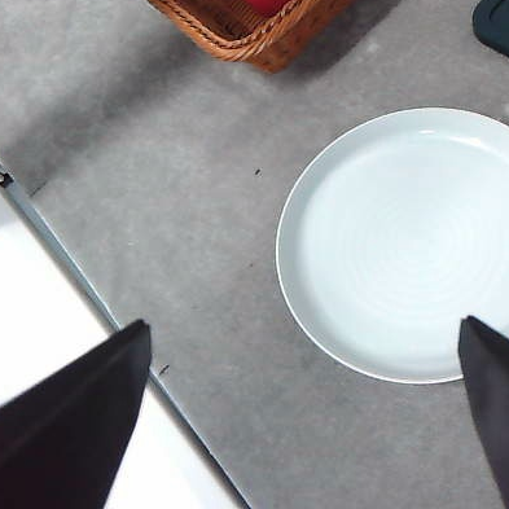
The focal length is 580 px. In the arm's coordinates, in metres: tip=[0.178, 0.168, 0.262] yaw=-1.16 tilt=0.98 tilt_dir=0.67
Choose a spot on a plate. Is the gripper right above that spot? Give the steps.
Plate: at (426, 244)
Spot straight below the gripper: (460, 477)
Offset right in the image ≈ -0.001 m
Offset up in the image ≈ 0.136 m
Image right, in the arm's axes = (cos(yaw), sin(yaw)) = (cos(-1.16), sin(-1.16)) = (0.399, -0.917)
Image up, in the arm's axes = (-sin(yaw), cos(yaw)) = (0.917, 0.399)
Move = offset right · image right + offset up · image up = -0.001 · (0.399, -0.917) + 0.136 · (0.917, 0.399) = (0.124, 0.055) m
Target = tip + move = (0.178, 0.168) + (0.124, 0.055) = (0.302, 0.223) m
Distance to move = √(0.124² + 0.055²) = 0.136 m
Lined up (within 0.02 m)? 0.136 ≥ 0.02, so no
